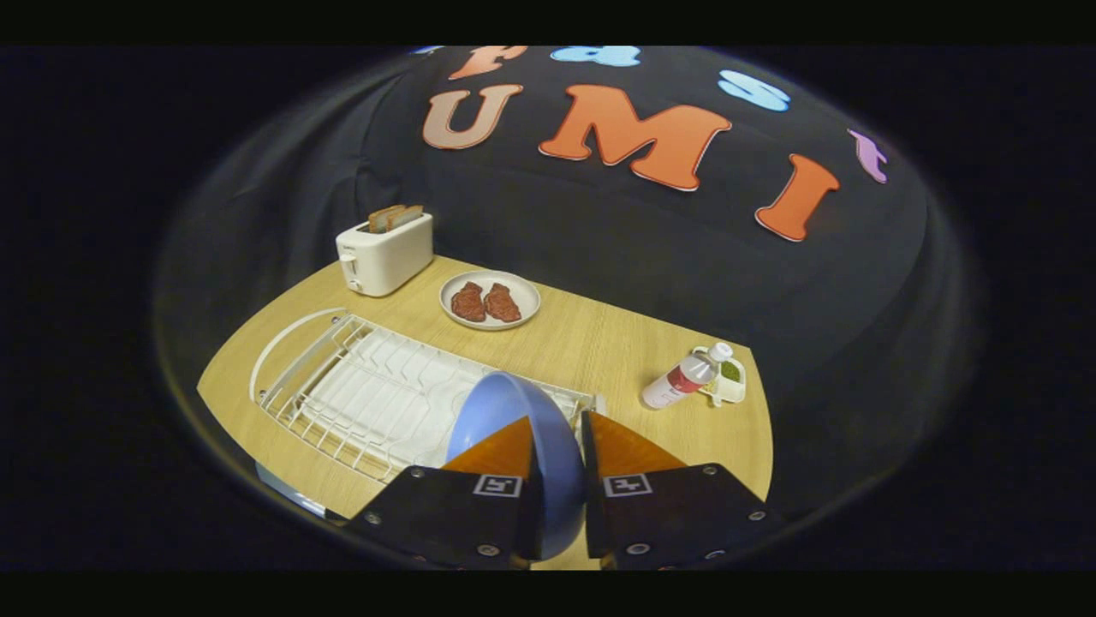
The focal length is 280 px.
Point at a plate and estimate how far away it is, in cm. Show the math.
Position in the image: (485, 277)
Opposite edges: (439, 300), (540, 300)
Apparent size = 540 - 439 = 101 px
Real size ≈ 20.1 cm
Depth = focal length * real size / apparent size = 280 * 20.1 / 101 = 55.7 cm
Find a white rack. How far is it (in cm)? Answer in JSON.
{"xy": [366, 397], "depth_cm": 32.8}
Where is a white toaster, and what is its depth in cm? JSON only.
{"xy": [382, 258], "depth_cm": 42.1}
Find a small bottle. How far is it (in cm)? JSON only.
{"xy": [690, 375], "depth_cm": 36.4}
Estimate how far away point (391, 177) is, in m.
0.591
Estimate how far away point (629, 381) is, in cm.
49.1
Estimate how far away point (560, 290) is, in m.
0.630
